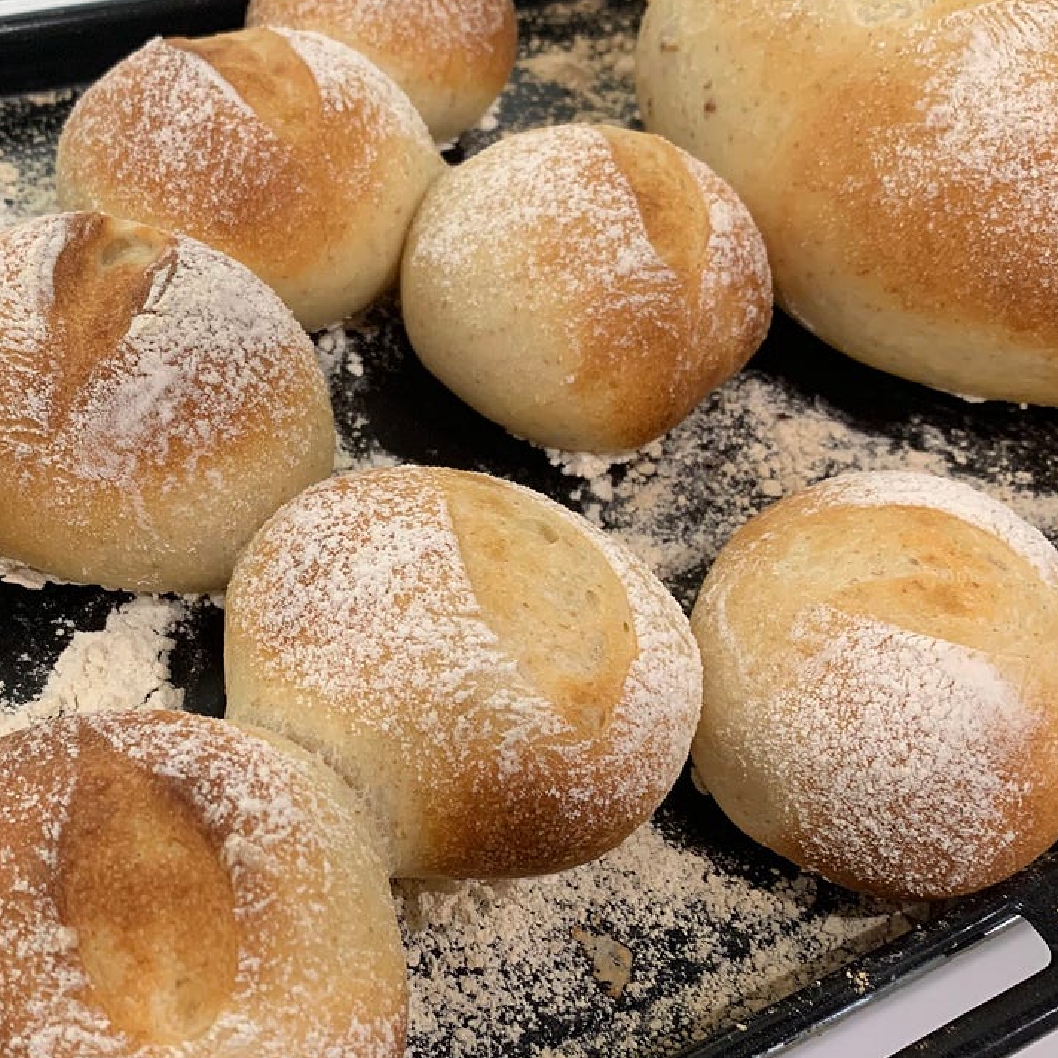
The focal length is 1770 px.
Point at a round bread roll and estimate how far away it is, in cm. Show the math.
Pixel: (462, 667)
Edge pixels: (248, 549), (673, 777)
Size in pixels = sqrt((673 - 248)**2 + (777 - 549)**2) = 482 px
Actual size ~ 8.7 cm
Distance from the camera = focal length * actual size / size in pixels = 1770 * 8.7 / 482 = 31.9 cm
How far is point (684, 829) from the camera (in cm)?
35.3
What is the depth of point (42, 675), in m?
0.353
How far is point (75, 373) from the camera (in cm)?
34.3
